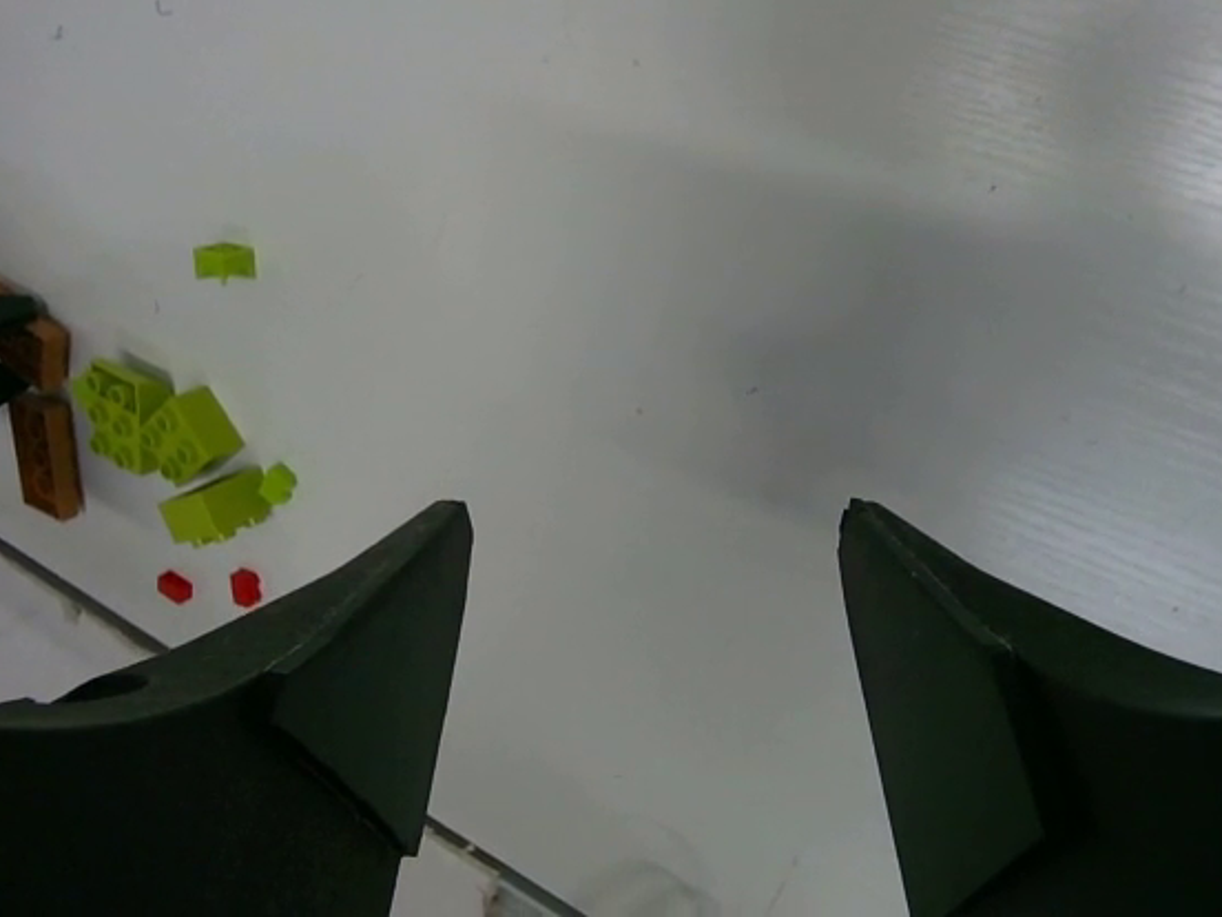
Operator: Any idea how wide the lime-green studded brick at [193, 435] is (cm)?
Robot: 3.7 cm
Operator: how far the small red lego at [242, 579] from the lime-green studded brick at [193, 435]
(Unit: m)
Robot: 0.080 m
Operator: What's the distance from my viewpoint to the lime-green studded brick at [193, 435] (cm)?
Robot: 36.8 cm
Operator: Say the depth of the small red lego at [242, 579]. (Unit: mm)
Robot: 407 mm
